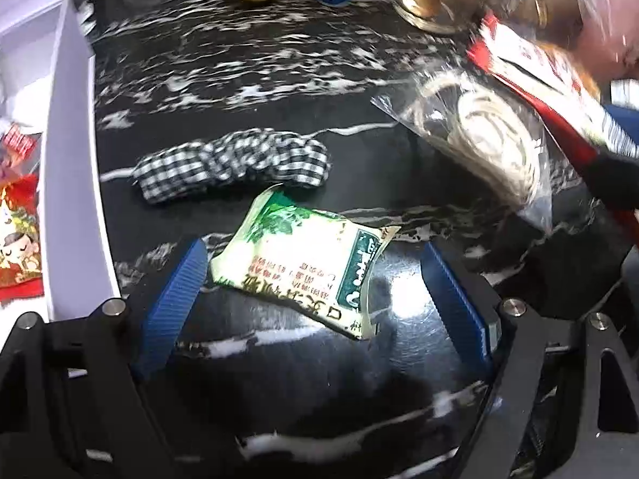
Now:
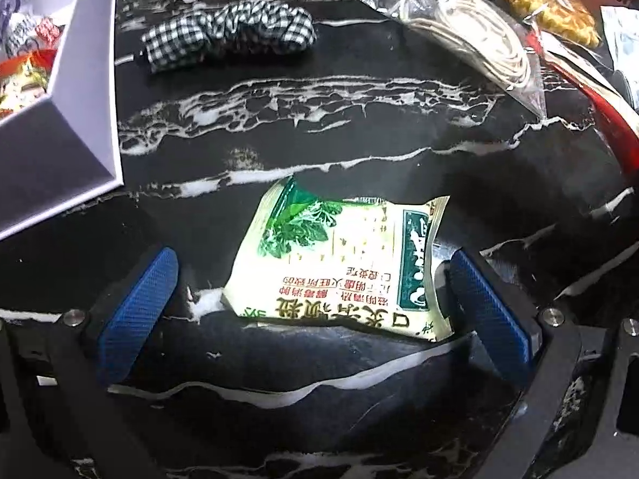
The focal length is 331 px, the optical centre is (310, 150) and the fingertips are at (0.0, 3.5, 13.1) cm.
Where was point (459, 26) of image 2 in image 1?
[476, 137]
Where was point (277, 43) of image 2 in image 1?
[289, 181]
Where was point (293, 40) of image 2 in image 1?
[308, 182]
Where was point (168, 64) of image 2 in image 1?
[167, 199]
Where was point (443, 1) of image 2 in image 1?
[461, 106]
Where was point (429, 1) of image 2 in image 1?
[446, 106]
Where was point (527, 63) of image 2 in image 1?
[538, 170]
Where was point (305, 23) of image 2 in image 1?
[319, 159]
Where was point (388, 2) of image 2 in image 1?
[401, 103]
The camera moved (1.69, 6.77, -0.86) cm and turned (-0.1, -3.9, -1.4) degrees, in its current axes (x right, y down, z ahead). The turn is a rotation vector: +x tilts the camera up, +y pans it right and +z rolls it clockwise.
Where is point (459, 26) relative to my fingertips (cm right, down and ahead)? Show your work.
In image 1: (476, 137)
Lens distortion: too large to triangulate
Depth by eye ≈ 16.7 cm
Right of the camera ≈ 8.6 cm
Down from the camera ≈ -7.1 cm
From the fingertips = (right, down, depth) - fingertips = (8.6, -7.1, 16.7) - (0.0, 3.5, 13.1) = (8.6, -10.6, 3.6) cm
Between the fingers? no
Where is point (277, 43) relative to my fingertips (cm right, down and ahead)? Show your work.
In image 1: (289, 181)
Lens distortion: small
Without the rotation = (289, 181) rotated by (0.1, 3.9, 1.4) degrees = (311, 180)
Parallax in y = 180 - 43 = 137 px
Pixels from centre = 180 - 150 = 30 px
Depth = (focal length * move down - pixels from centre * move ahead) / parallax = (331 * 6.77 - 30 * (-0.86)) / 137 = (2240.87 - (-25.8)) / 137 = 2266.67 / 137 = 16.5 cm
Right of the camera ≈ -1.7 cm
Down from the camera ≈ -5.6 cm
From the fingertips = (right, down, depth) - fingertips = (-1.7, -5.6, 16.5) - (0.0, 3.5, 13.1) = (-1.7, -9.1, 3.4) cm
Between the fingers? no
